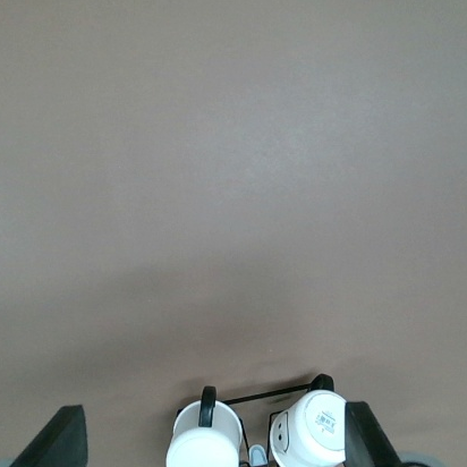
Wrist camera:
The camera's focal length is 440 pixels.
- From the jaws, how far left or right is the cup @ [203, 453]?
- My estimate is 3.6 cm to the left.
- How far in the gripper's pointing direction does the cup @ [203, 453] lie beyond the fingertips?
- 33.0 cm from the fingertips.
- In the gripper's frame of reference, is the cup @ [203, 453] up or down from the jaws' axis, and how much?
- The gripper should go 22.0 cm down.
